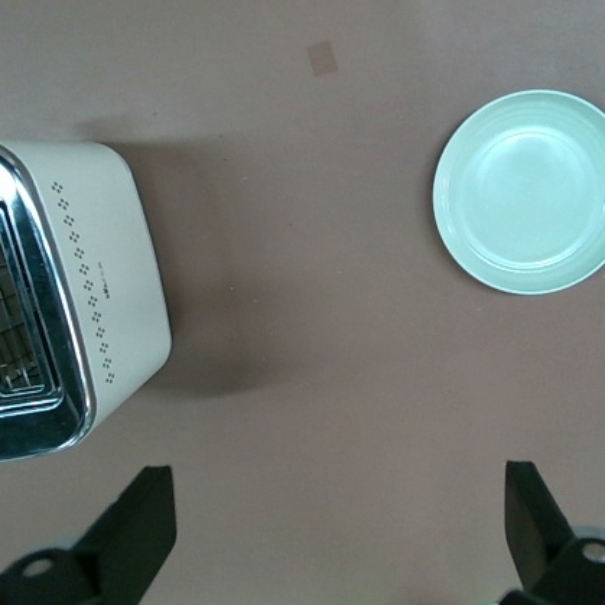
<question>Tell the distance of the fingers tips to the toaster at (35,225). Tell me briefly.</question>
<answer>13.7 inches.</answer>
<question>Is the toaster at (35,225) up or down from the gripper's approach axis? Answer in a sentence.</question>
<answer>Move up.</answer>
